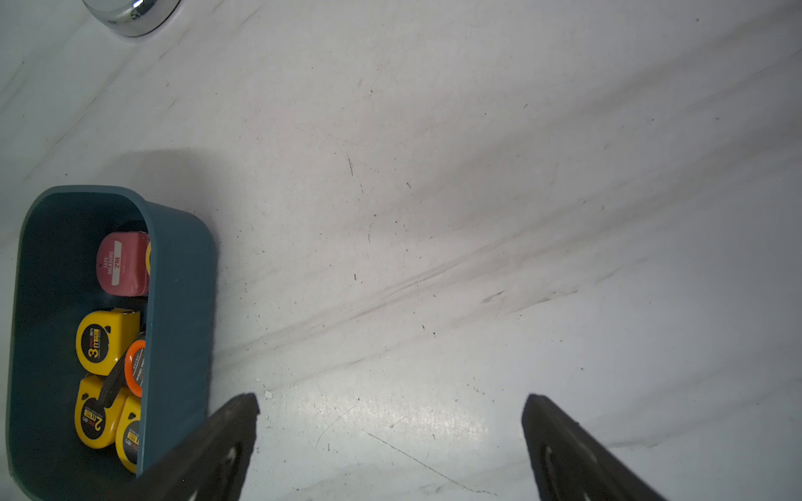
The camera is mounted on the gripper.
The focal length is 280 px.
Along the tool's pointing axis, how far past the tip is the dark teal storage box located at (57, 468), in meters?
Estimated 0.084 meters.
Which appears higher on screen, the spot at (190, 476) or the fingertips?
In the 2D image, the fingertips appear higher than the spot at (190, 476).
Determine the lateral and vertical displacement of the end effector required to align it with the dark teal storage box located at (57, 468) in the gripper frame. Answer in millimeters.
Move 312 millimeters to the left and 199 millimeters down.
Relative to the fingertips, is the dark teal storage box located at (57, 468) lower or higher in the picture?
In the picture, the dark teal storage box located at (57, 468) appears lower than the fingertips.
